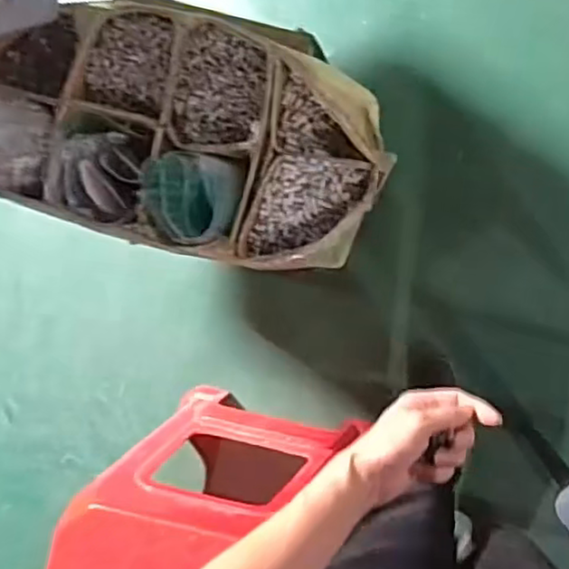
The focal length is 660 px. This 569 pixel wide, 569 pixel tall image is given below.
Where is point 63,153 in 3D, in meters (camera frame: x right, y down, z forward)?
(-0.258, -0.164, 0.882)

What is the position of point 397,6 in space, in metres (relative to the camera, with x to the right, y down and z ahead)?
(0.219, -0.528, 1.213)

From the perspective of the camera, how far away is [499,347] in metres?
1.22

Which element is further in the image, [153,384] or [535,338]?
[153,384]

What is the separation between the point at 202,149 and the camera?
2.788 ft

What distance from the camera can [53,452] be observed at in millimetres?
1421

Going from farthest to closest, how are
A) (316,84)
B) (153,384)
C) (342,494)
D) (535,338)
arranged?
(153,384) > (535,338) > (316,84) > (342,494)

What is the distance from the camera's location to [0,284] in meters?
1.41

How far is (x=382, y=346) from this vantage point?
1.26m

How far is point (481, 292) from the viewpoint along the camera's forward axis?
122.8 centimetres

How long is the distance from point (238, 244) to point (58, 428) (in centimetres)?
74.8

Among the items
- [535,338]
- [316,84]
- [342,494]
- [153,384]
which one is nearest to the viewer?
[342,494]

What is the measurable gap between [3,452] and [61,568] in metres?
0.65

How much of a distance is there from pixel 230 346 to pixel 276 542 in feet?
2.83

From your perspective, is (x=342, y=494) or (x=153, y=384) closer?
(x=342, y=494)

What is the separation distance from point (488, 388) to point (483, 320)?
0.13 meters

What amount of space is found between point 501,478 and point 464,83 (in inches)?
29.92

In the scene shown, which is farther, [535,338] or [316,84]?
[535,338]

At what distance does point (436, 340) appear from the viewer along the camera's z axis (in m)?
1.24

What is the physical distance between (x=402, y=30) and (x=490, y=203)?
370 mm

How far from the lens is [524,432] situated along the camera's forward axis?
1204mm

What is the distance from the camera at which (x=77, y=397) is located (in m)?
1.39

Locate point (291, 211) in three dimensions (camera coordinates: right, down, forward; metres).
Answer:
(0.016, -0.095, 0.858)
